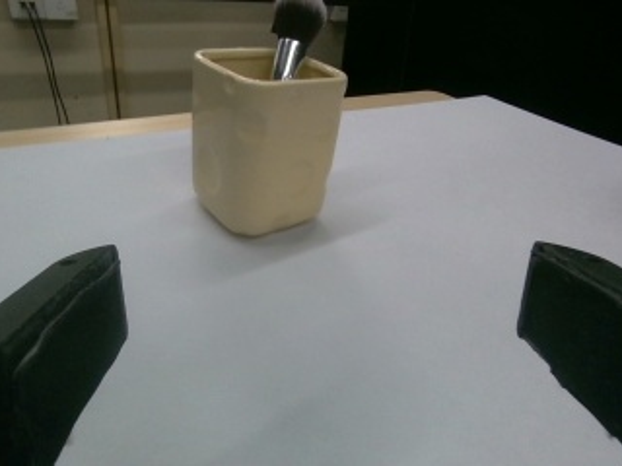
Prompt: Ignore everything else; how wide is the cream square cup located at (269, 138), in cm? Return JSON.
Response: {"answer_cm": 9.6}

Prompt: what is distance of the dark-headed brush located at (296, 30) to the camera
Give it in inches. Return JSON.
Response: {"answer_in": 11.1}

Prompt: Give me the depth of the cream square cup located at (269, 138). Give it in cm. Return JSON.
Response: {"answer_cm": 24.9}

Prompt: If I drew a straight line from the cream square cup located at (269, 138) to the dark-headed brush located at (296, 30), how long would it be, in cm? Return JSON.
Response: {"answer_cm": 9.0}

